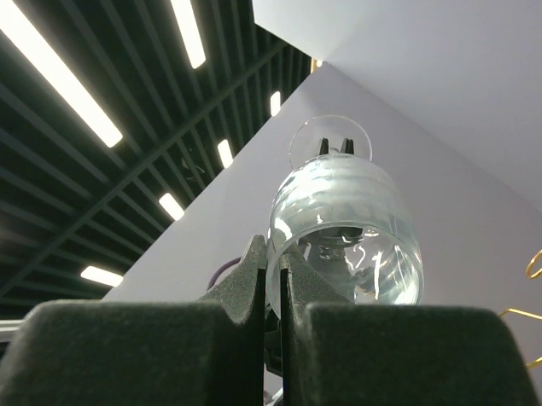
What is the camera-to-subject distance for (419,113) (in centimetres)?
88.9

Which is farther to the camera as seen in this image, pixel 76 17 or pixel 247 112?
pixel 247 112

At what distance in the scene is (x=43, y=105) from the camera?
1.672 metres

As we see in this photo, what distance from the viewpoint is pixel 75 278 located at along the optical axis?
2756 mm

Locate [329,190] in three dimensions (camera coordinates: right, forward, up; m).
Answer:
(0.026, 0.147, 0.005)

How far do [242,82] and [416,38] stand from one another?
2.063 m

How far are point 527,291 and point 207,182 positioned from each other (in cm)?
291.1

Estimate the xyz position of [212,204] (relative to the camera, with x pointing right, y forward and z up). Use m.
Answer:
(-0.161, 0.921, -0.004)

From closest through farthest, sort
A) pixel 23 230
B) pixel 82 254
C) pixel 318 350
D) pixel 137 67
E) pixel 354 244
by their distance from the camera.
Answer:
1. pixel 318 350
2. pixel 354 244
3. pixel 137 67
4. pixel 23 230
5. pixel 82 254

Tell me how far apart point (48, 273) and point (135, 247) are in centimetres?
78.8

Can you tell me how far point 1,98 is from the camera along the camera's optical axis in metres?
1.476

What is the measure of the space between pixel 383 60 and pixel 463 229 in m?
0.475

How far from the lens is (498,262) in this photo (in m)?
0.809

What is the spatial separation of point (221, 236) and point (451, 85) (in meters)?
0.666

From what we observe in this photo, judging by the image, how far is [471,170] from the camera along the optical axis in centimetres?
88.3

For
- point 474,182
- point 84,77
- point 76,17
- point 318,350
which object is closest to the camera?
point 318,350

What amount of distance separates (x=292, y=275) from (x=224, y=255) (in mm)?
798

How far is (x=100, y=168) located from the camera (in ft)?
7.326

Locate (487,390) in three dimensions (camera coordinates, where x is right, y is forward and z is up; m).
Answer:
(0.020, 0.029, -0.017)

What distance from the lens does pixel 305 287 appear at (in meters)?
0.088

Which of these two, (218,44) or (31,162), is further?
(218,44)

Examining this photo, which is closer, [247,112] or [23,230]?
[23,230]

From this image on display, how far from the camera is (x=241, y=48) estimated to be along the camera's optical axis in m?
2.469
